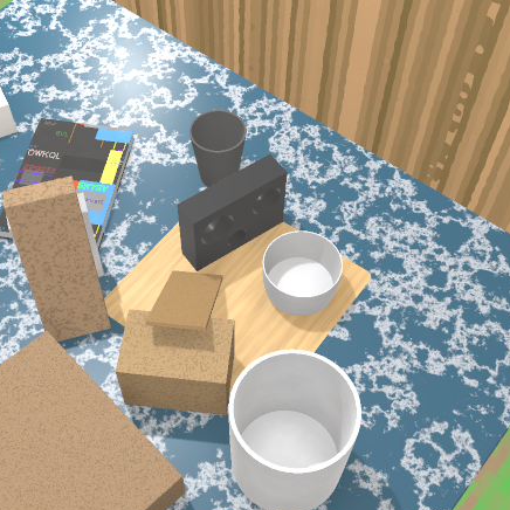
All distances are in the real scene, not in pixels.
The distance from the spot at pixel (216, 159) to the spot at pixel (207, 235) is 11.4 cm.
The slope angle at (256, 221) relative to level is 90 deg.
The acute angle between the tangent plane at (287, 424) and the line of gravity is 90 deg.
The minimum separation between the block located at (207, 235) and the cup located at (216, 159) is 4.7 cm.
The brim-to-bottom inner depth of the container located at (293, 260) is 5.5 cm.
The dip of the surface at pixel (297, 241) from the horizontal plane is 87 deg.
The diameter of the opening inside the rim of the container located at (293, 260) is 10.2 cm.
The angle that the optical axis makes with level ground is 56 deg.
